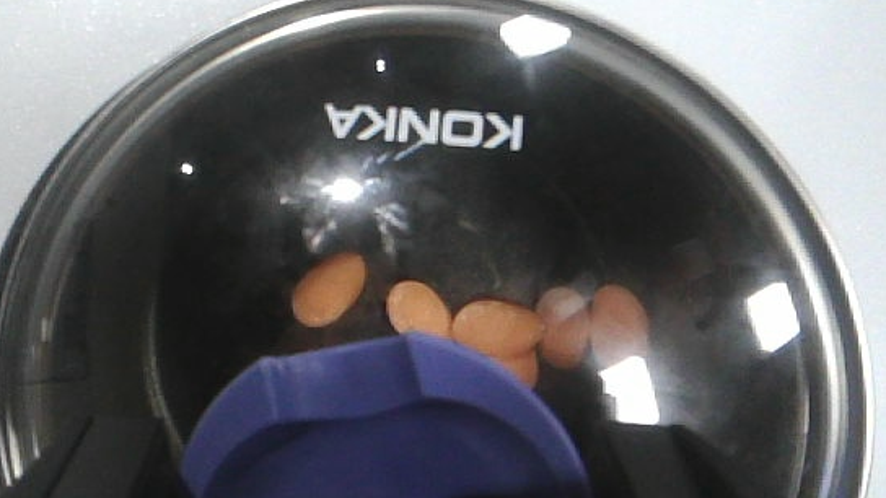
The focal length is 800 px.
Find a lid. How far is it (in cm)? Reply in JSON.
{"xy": [683, 266], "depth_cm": 17.1}
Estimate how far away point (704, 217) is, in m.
0.16
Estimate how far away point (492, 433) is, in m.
0.09
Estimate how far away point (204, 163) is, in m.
0.18
